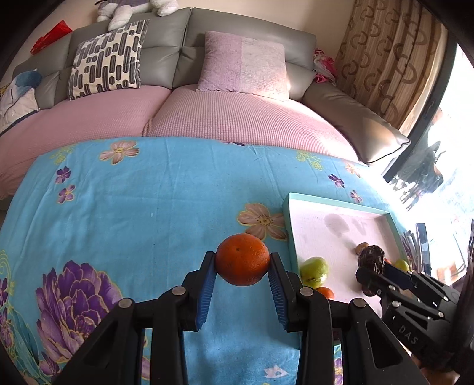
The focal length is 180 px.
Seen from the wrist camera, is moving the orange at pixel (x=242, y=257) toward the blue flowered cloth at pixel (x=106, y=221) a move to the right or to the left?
left
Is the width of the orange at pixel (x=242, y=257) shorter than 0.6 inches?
no
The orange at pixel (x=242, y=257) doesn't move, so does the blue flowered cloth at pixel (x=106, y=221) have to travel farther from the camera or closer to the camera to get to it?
closer
